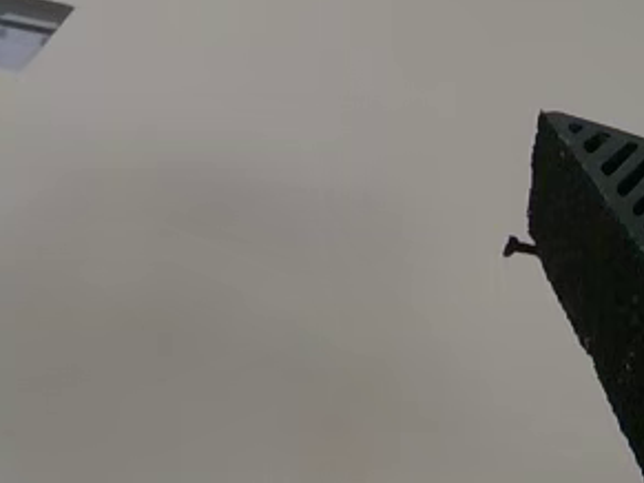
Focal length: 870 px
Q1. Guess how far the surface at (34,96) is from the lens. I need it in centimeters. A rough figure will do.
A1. Estimated at 39 centimeters.

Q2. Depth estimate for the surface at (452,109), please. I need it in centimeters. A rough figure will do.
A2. The surface at (452,109) sits about 40 centimeters away.

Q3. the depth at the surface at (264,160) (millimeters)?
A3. Roughly 373 millimeters from the viewpoint.

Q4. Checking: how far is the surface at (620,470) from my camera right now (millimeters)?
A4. About 297 millimeters.

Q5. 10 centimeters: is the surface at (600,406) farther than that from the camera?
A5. yes

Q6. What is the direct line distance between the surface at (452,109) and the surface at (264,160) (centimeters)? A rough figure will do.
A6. That's roughly 9 centimeters.

